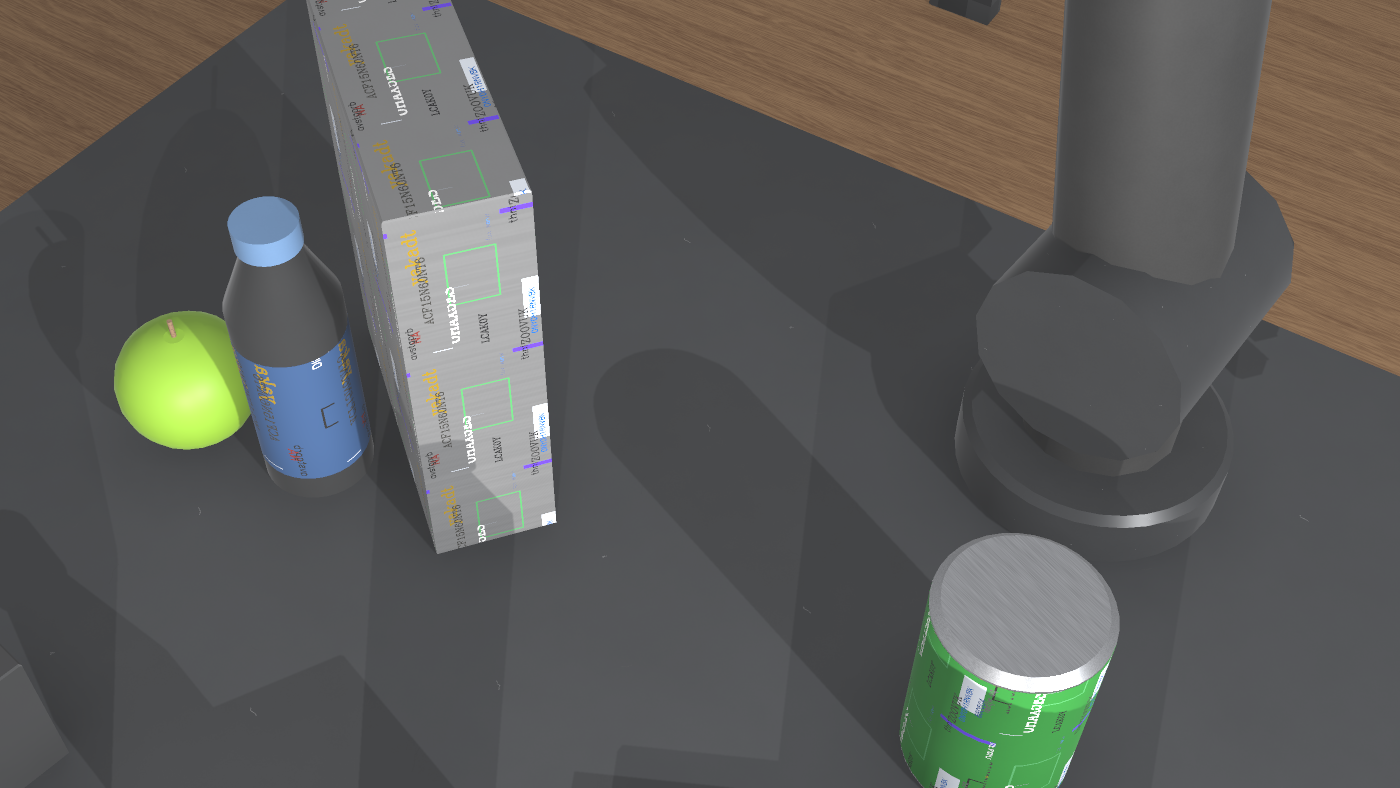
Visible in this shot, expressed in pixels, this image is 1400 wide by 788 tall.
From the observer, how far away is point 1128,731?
0.728m

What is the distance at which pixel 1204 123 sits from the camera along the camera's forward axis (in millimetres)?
634

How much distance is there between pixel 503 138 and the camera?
0.654 metres

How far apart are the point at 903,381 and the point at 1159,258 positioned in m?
0.207

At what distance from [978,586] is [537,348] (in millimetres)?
209

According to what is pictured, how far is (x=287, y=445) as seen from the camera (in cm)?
77.4

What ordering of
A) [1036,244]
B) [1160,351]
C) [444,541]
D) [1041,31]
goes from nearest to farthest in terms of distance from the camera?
[1160,351]
[1036,244]
[444,541]
[1041,31]

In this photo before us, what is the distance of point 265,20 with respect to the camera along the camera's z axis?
41.42 inches

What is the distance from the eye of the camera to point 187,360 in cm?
77.9

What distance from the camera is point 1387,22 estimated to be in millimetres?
2656

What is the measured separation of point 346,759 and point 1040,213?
1797 millimetres

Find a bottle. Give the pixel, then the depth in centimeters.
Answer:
(295, 353), 72.7 centimeters

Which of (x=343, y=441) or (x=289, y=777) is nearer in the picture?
(x=289, y=777)

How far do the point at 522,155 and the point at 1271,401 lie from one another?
0.442m

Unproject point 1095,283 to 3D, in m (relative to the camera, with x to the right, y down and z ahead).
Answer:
(0.163, -0.046, 0.679)

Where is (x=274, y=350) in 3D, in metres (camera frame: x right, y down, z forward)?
(-0.187, -0.019, 0.723)

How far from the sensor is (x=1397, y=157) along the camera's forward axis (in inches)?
95.95

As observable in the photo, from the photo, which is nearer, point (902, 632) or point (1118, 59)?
point (1118, 59)
